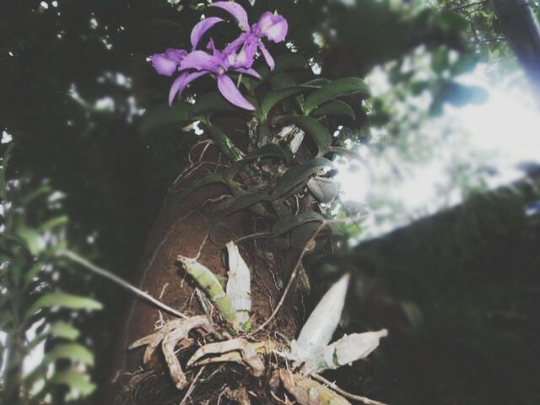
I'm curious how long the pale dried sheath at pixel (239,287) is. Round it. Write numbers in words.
thirteen centimetres
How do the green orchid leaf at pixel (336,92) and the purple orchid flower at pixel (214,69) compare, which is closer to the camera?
the purple orchid flower
